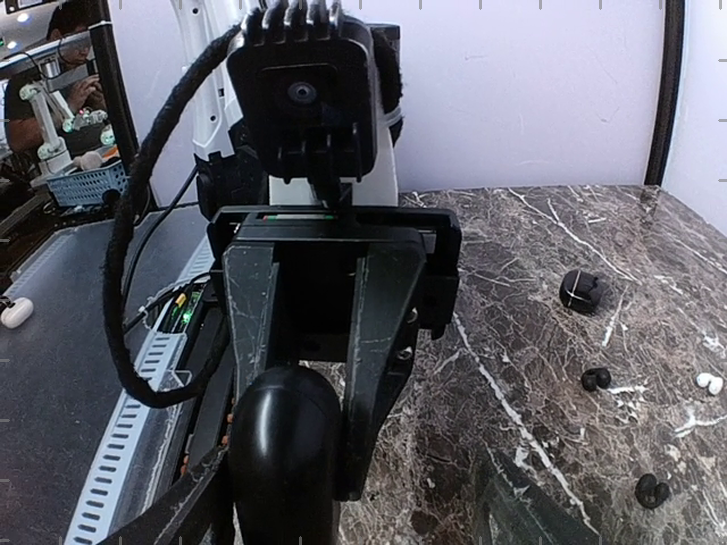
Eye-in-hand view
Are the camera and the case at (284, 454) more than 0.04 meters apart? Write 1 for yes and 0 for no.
1
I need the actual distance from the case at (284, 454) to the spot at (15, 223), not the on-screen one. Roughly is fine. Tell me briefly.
Around 3.63 meters, point to point.
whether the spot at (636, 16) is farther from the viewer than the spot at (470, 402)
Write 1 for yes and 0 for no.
1
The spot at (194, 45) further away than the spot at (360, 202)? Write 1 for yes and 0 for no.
1
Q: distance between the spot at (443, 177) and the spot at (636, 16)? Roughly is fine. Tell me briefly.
Looks like 0.50 meters.
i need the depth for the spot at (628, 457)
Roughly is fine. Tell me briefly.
0.21 meters, roughly.
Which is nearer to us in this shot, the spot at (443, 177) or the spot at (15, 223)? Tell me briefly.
The spot at (443, 177) is closer to the camera.
